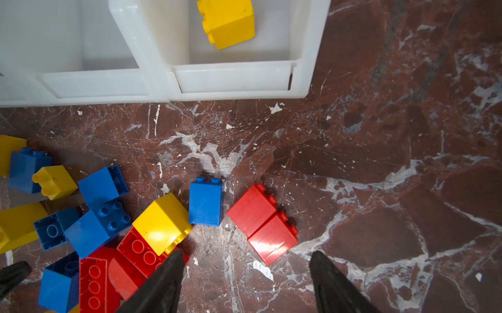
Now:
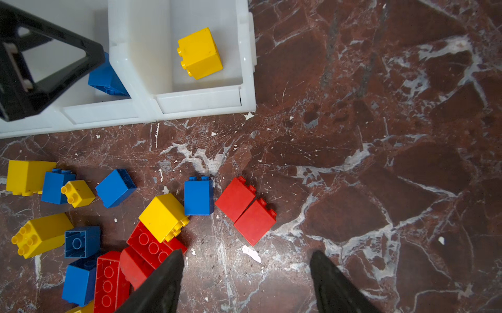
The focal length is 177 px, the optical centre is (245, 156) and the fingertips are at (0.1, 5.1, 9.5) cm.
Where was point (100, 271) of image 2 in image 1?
[83, 270]
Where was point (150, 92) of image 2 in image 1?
[166, 62]
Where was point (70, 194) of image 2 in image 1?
[46, 185]
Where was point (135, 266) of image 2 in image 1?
[126, 276]
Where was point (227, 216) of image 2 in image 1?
[239, 227]
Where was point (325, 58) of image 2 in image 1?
[382, 45]
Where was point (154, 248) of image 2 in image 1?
[150, 259]
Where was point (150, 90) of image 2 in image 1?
[166, 58]
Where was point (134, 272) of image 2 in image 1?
[125, 284]
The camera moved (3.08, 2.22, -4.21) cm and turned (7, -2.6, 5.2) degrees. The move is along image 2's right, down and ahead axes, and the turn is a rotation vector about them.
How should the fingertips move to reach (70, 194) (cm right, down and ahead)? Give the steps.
Match in image 1: (46, 185)
Lens distortion: small
Corrected for the turn = (46, 185) rotated by (-7, 2.6, -5.2) degrees = (61, 223)
Shift in y = 223 - 194 = 29 px
Pixels from centre = 223 - 156 = 67 px
Depth = (focal length * move down - pixels from centre * move ahead) / shift = (177 * 2.22 - 67 * (-4.21)) / 29 = (392.94 - (-282.07)) / 29 = 675.01 / 29 = 23.3 cm
Right of the camera: about -23.1 cm
Down from the camera: about 4.7 cm
From the fingertips = (right, down, depth) - fingertips = (-23.1, 4.7, 23.3) - (0.1, 5.1, 9.5) = (-23.2, -0.4, 13.8) cm
Between the fingers? no
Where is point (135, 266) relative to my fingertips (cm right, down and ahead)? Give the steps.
Match in image 1: (126, 276)
Lens distortion: small
Corrected for the turn = (126, 276) rotated by (-7, 2.6, -5.2) degrees = (139, 317)
Shift in y = 317 - 266 = 51 px
Pixels from centre = 317 - 156 = 161 px
Depth = (focal length * move down - pixels from centre * move ahead) / shift = (177 * 2.22 - 161 * (-4.21)) / 51 = (392.94 - (-677.81)) / 51 = 1070.75 / 51 = 21.0 cm
Right of the camera: about -13.1 cm
Down from the camera: about 12.2 cm
From the fingertips = (right, down, depth) - fingertips = (-13.1, 12.2, 21.0) - (0.1, 5.1, 9.5) = (-13.2, 7.1, 11.5) cm
Between the fingers? no
